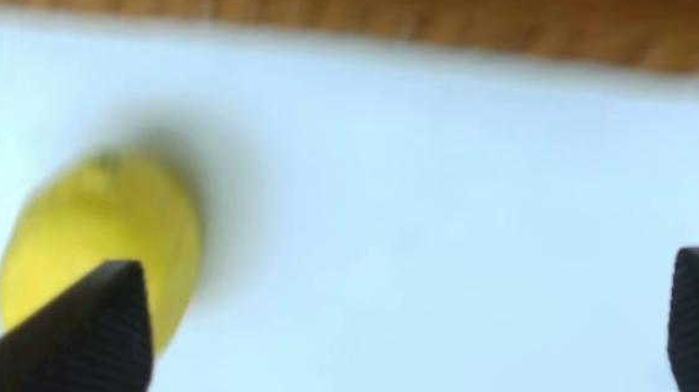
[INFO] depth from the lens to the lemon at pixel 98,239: 0.251 metres
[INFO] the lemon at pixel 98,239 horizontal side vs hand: left
